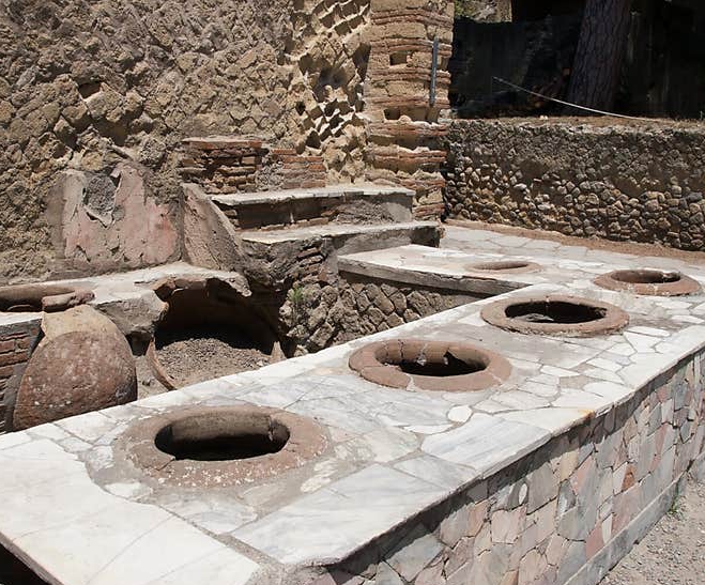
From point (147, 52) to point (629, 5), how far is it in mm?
8744

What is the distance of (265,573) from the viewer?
6.58 ft

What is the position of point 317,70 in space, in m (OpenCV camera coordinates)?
(-0.36, -2.25, 8.01)

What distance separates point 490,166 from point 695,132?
2957 millimetres

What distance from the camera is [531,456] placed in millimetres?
2885

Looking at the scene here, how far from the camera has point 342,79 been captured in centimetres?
838

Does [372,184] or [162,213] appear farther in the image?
[372,184]

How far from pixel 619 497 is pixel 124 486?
232cm

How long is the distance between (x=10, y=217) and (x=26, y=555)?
405cm

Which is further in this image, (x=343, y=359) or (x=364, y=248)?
(x=364, y=248)

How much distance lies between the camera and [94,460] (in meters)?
2.71

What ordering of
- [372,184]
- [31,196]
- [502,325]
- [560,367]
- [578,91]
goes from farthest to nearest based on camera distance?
[578,91] > [372,184] > [31,196] > [502,325] > [560,367]

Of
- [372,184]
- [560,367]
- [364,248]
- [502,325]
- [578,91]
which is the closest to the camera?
[560,367]

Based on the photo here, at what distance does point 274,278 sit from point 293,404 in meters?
3.03

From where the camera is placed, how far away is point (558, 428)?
3.02m

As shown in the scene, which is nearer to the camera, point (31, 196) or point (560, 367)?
point (560, 367)

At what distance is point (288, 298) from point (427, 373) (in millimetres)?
2242

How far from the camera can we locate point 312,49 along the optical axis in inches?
310

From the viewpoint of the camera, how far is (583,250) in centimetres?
984

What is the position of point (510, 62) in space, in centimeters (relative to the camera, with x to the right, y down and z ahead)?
(315, -457, 1576)

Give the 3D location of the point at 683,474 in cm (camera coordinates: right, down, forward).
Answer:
(187, 103, 441)

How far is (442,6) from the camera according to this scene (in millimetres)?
8595

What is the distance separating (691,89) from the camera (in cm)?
1568
